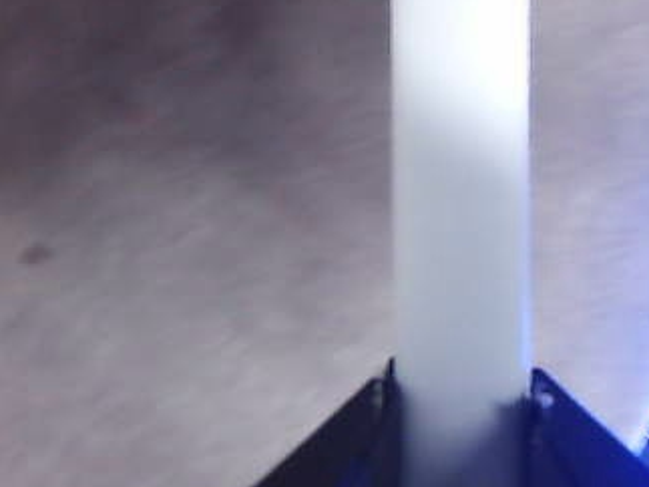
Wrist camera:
am i right that the spot at pixel (645,69) is further from camera than the pale handle @ (461,95)
[A] Yes
[B] No

[A]

Tell me if the spot at pixel (205,190) is nearer to the camera than 290 mm.
[A] Yes
[B] No

[A]

How far back from the lens is the spot at pixel (258,312)?
[A] 233 mm
[B] 833 mm
[C] 545 mm
[D] 357 mm

[A]

Looking at this photo, what's the depth of the spot at pixel (127,415)?
[A] 61 mm
[B] 121 mm
[C] 243 mm

[C]

